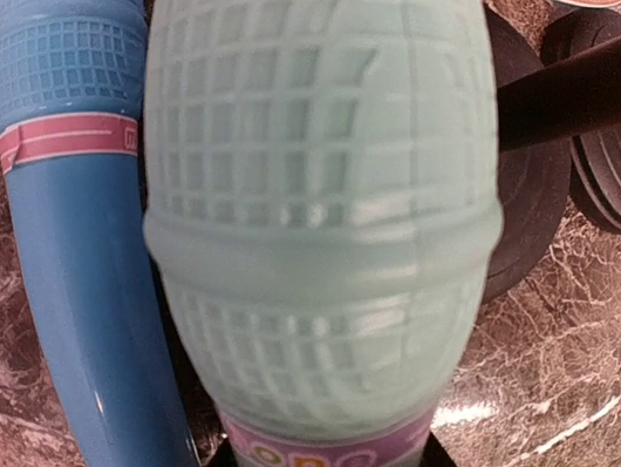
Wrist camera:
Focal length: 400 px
camera range to pixel (x=586, y=256)	15 cm
distance pixel (x=586, y=256) to pixel (x=297, y=319)	16 cm
est. distance pixel (x=620, y=73) to pixel (x=205, y=401)	14 cm
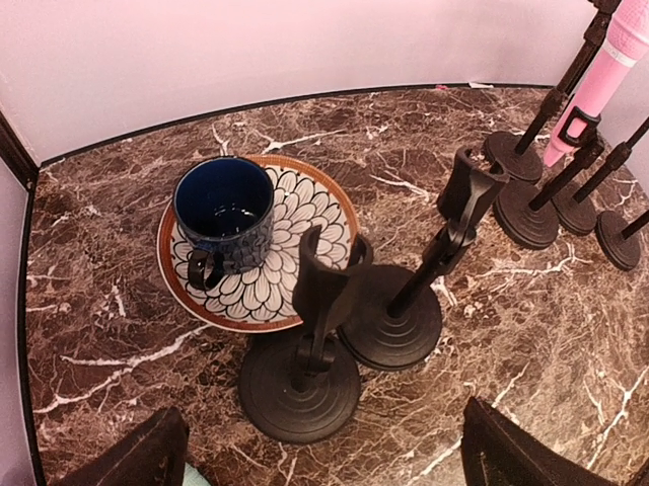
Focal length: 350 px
camera range to pixel (x=603, y=296)	38 cm
distance pixel (x=354, y=154) to pixel (x=527, y=411)	38 cm
est. distance pixel (x=398, y=186) to pixel (x=63, y=26)	47 cm
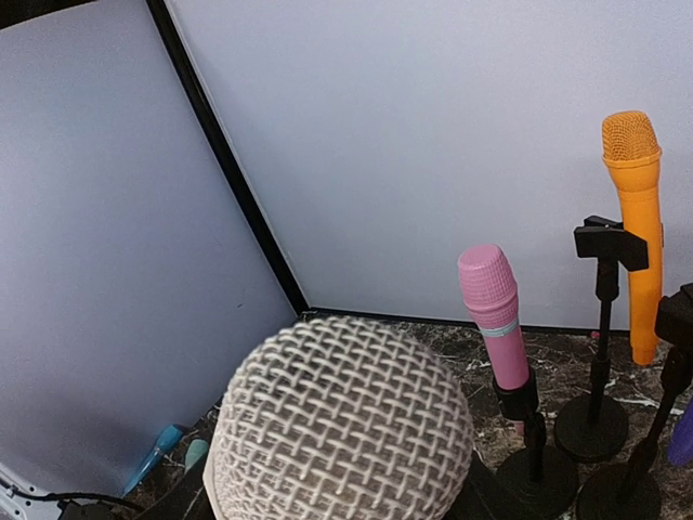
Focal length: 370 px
camera range to pixel (x=435, y=254)	67 cm
distance pixel (x=79, y=429) to pixel (x=549, y=177)	94 cm
est. distance pixel (x=331, y=418) to pixel (x=136, y=436)	81 cm
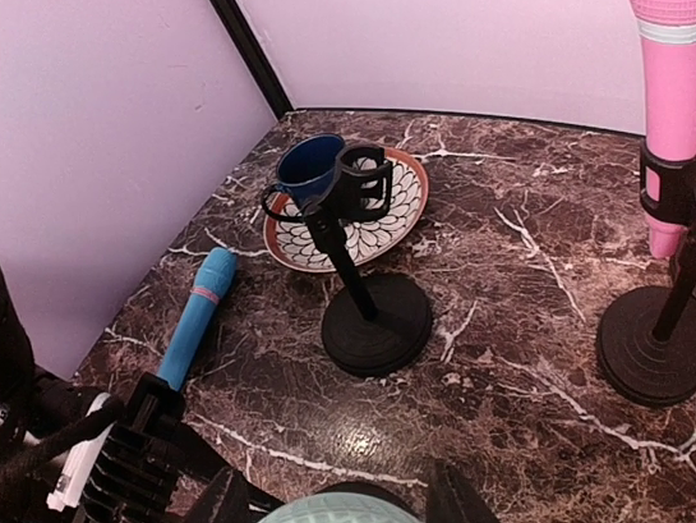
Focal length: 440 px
camera range to pixel (x=81, y=258)	58 cm
distance pixel (x=498, y=508) to pixel (x=566, y=284)	21 cm
est. distance pixel (x=257, y=229) to pixel (x=104, y=492)	51 cm
